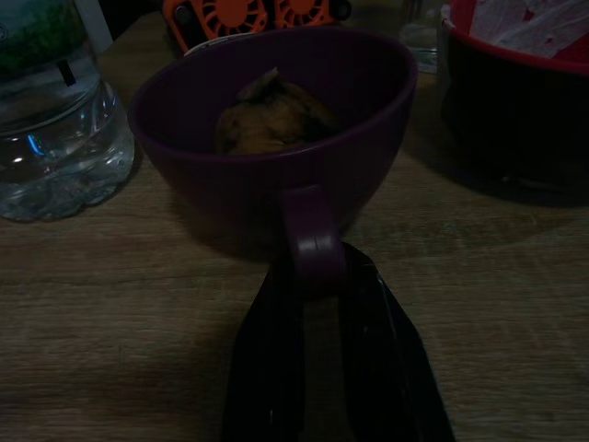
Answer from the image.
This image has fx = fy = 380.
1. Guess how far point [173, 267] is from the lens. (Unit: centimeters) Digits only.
14.9
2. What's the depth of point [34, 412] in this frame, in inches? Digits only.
4.4
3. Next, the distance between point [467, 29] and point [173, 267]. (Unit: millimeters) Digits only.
183
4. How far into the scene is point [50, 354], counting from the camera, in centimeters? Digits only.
12.5
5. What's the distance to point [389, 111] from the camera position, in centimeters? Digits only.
9.8
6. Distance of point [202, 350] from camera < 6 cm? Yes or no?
no
